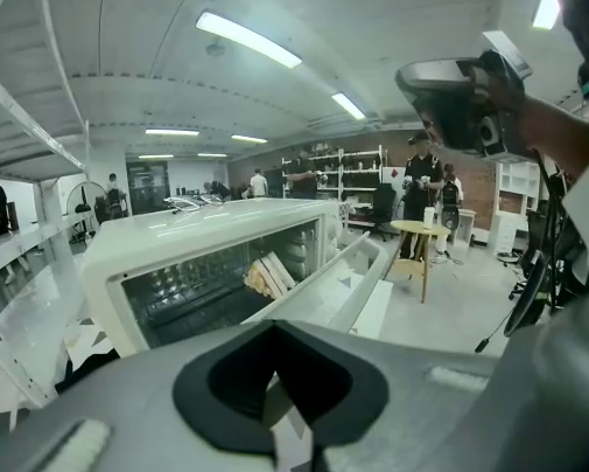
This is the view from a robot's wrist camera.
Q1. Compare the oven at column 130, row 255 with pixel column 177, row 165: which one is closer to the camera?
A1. The nearer one is the oven at column 130, row 255.

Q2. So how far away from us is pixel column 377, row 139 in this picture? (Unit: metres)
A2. 3.906 m, roughly.

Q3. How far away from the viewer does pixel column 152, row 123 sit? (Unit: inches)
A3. It's about 115.9 in away.

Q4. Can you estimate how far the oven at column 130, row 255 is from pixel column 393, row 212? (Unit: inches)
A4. roughly 167.1 in

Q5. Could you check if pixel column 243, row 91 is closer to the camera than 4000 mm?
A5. yes

